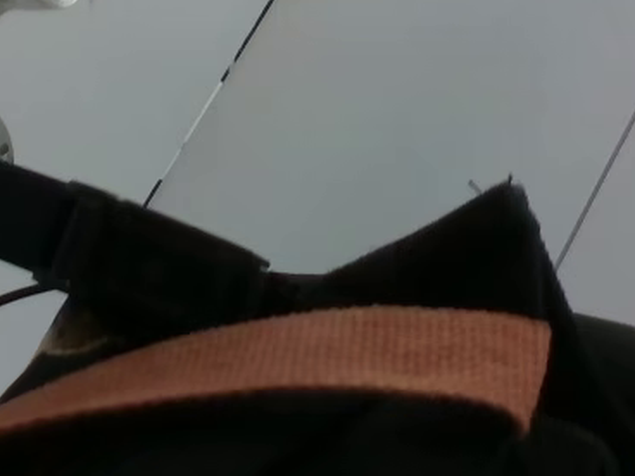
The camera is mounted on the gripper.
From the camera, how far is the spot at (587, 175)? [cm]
about 69.4 centimeters
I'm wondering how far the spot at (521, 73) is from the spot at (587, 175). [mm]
about 95 millimeters
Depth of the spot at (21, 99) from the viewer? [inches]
about 30.4 inches
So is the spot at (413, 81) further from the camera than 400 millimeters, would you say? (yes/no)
yes
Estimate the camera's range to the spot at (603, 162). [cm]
about 69.4 centimeters
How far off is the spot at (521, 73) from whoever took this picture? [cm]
about 74.1 centimeters
